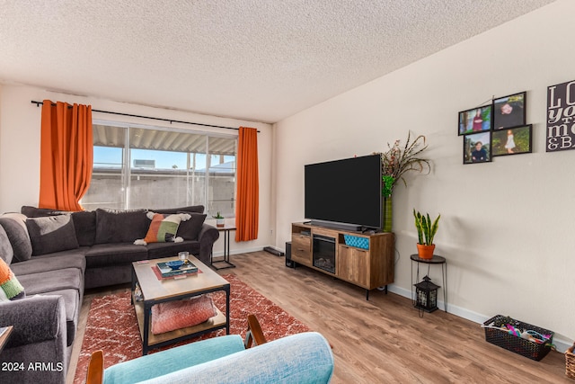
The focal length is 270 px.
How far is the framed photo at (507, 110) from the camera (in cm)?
230.7
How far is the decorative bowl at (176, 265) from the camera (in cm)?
254.2
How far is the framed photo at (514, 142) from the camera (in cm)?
228.9
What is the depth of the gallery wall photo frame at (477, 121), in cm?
251.2
